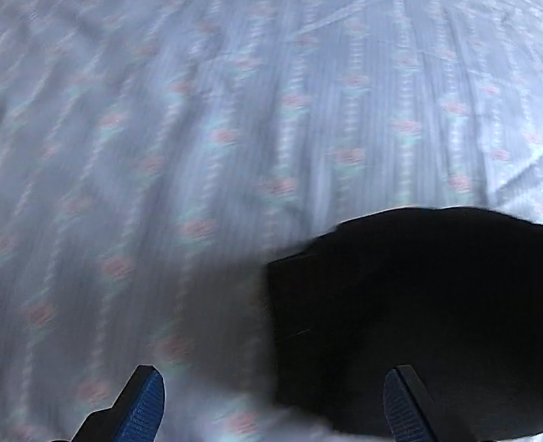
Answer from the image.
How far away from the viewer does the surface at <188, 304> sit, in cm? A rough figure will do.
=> Roughly 26 centimetres.
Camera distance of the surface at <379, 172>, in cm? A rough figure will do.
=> Roughly 32 centimetres.
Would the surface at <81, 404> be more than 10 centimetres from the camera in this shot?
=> Yep.
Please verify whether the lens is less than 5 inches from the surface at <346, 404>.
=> Nope.
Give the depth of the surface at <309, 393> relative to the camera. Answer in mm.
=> Roughly 219 millimetres.
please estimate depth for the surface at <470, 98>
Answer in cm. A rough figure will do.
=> Roughly 38 centimetres.
